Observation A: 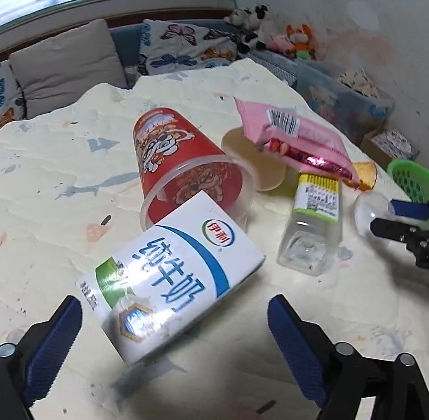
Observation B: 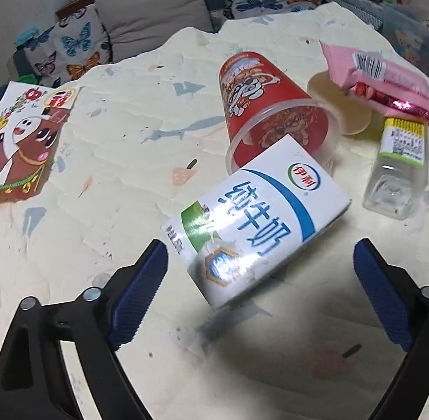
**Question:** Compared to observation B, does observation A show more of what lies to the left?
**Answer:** no

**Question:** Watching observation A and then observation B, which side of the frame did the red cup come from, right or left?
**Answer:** left

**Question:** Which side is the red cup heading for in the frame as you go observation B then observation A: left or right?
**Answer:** left

